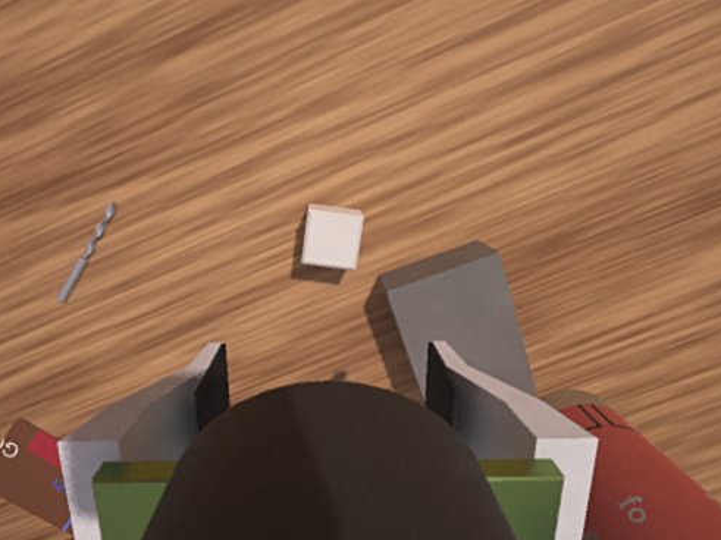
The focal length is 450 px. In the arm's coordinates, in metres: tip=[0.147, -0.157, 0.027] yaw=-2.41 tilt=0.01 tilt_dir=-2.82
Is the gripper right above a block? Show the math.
Block: pixel (332, 236)
Spot straight below the gripper: (324, 289)
Error right in the image ≈ 0.004 m
Error up in the image ≈ 0.031 m
Image right, in the arm's axes = (cos(yaw), sin(yaw)) = (cos(-2.41), sin(-2.41)) = (-0.744, -0.668)
Image up, in the arm's axes = (-sin(yaw), cos(yaw)) = (0.668, -0.744)
Move = error right * image right + error up * image up = 0.004 * (-0.744, -0.668) + 0.031 * (0.668, -0.744) = (0.018, -0.026) m
Target = tip + move = (0.147, -0.157) + (0.018, -0.026) = (0.165, -0.183) m
Distance to move = sqrt(0.018^2 + (-0.026)^2) = 0.032 m
Lined up (within 0.02 m)? 0.032 >= 0.02, so no
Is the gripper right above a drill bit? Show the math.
Drill bit: pixel (87, 253)
Spot straight below the gripper: (324, 289)
Error right in the image ≈ -0.117 m
Error up in the image ≈ 0.021 m
Image right, in the arm's axes = (cos(yaw), sin(yaw)) = (cos(-2.41), sin(-2.41)) = (-0.744, -0.668)
Image up, in the arm's axes = (-sin(yaw), cos(yaw)) = (0.668, -0.744)
Move = error right * image right + error up * image up = -0.117 * (-0.744, -0.668) + 0.021 * (0.668, -0.744) = (0.101, 0.063) m
Target = tip + move = (0.147, -0.157) + (0.101, 0.063) = (0.248, -0.094) m
Distance to move = sqrt(0.101^2 + 0.063^2) = 0.119 m
Lined up (within 0.02 m)? 0.119 >= 0.02, so no
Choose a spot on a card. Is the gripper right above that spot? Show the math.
Card: pixel (30, 474)
Spot straight below the gripper: (324, 289)
Error right in the image ≈ -0.170 m
Error up in the image ≈ -0.109 m
Image right, in the arm's axes = (cos(yaw), sin(yaw)) = (cos(-2.41), sin(-2.41)) = (-0.744, -0.668)
Image up, in the arm's axes = (-sin(yaw), cos(yaw)) = (0.668, -0.744)
Move = error right * image right + error up * image up = -0.170 * (-0.744, -0.668) + (-0.109) * (0.668, -0.744) = (0.054, 0.195) m
Target = tip + move = (0.147, -0.157) + (0.054, 0.195) = (0.201, 0.038) m
Distance to move = sqrt(0.054^2 + 0.195^2) = 0.202 m
Lined up (within 0.02 m)? 0.202 >= 0.02, so no
